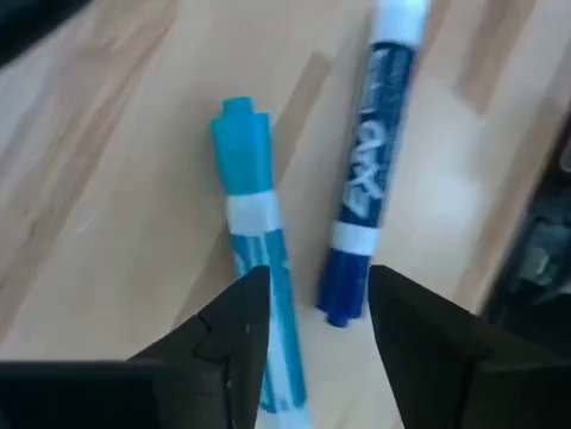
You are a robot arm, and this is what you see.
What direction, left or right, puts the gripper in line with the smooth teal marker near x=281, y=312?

Left.

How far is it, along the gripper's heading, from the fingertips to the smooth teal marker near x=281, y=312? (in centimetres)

1.2 centimetres.

